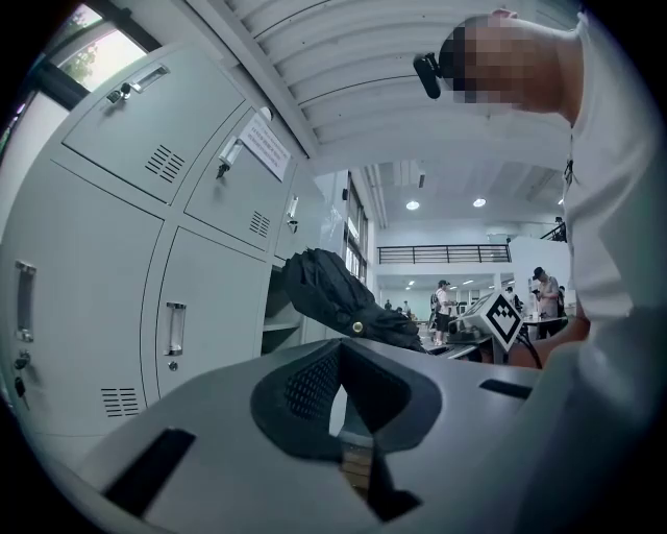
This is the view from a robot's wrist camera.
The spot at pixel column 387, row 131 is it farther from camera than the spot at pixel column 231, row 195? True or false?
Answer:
True.
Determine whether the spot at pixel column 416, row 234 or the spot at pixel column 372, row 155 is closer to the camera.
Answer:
The spot at pixel column 372, row 155.
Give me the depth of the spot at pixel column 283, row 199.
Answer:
Approx. 0.55 metres.
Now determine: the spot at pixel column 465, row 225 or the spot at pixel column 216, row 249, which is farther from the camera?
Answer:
The spot at pixel column 465, row 225.
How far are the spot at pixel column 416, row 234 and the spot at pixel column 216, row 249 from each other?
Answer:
Approx. 6.92 metres.
